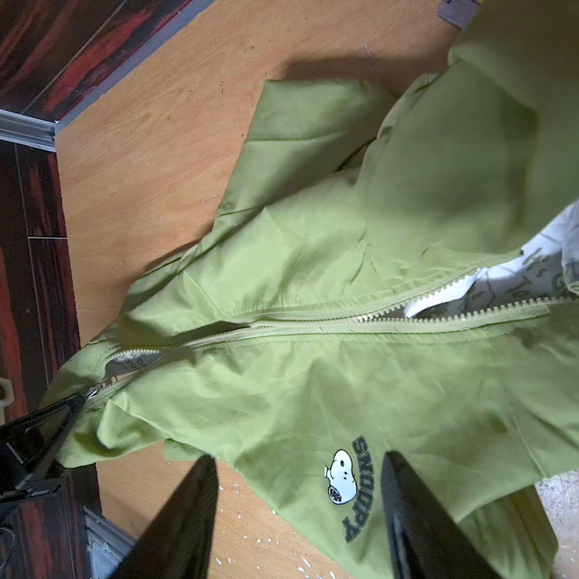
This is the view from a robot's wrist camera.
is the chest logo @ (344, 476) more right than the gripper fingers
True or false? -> true
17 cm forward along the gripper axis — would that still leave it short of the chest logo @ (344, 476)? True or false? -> false
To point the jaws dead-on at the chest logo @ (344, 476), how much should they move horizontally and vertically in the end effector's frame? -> right: 3.7 cm, down: 13.3 cm
